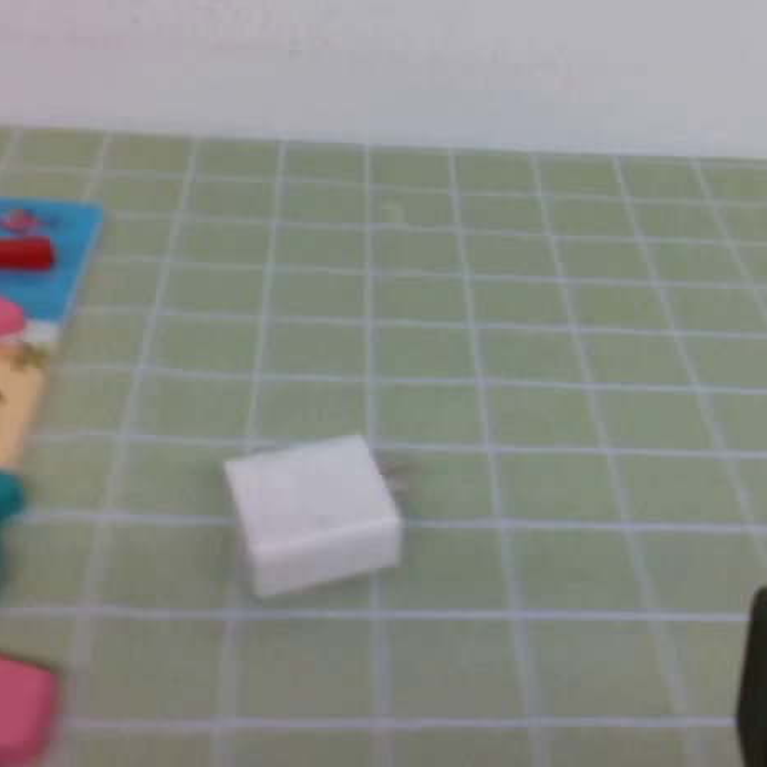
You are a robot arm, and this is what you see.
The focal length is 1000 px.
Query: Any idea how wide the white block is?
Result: 45 millimeters
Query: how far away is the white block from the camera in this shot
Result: 293 millimeters
